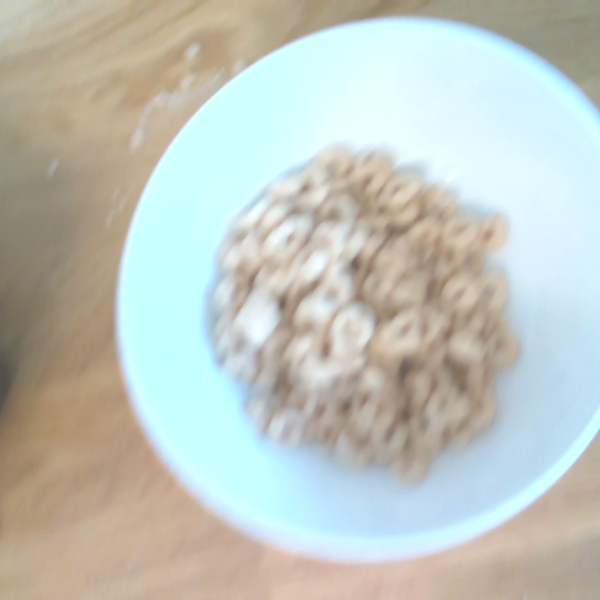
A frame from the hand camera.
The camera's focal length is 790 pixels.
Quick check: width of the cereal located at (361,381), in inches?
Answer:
4.3 in
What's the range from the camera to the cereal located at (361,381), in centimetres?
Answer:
27.0 cm
